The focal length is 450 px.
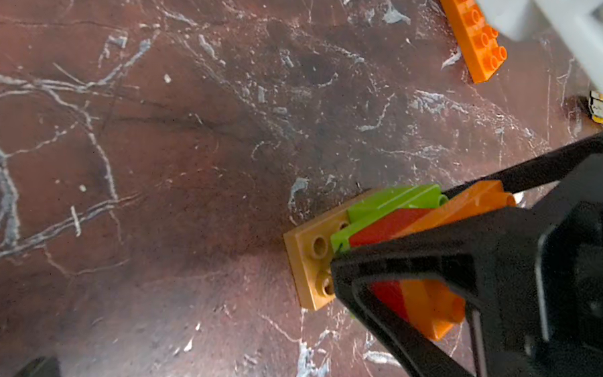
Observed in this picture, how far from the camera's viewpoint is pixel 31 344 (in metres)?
0.140

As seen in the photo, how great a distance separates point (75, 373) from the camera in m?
0.148

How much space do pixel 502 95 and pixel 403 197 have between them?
7.06 inches

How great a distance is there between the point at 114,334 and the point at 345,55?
0.529ft

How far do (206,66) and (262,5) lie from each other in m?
0.044

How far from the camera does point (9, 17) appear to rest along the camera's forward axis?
13.6 centimetres

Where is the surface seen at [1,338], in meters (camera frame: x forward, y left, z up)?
(0.135, 0.089, -0.040)

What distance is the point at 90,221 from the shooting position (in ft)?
0.496

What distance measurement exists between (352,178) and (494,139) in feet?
0.486

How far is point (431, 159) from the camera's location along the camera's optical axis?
0.906 feet

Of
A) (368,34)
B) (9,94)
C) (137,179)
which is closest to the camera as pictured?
(9,94)

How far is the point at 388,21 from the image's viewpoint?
259 mm

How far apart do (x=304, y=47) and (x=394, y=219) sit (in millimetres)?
90

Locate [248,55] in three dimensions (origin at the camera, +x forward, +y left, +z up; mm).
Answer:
(194, 24, 56)

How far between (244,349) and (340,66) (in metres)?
0.133

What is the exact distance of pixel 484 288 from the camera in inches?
4.28

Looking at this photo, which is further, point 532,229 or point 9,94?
point 9,94

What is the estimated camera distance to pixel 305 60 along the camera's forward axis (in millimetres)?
216

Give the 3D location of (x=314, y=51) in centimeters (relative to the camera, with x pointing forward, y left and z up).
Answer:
(22.0, -0.6, 6.5)

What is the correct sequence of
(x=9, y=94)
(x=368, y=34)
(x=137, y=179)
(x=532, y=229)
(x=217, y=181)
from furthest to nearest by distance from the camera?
(x=368, y=34) → (x=217, y=181) → (x=137, y=179) → (x=9, y=94) → (x=532, y=229)

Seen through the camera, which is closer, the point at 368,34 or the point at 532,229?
the point at 532,229

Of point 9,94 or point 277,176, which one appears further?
point 277,176

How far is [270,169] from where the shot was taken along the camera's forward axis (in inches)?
7.86
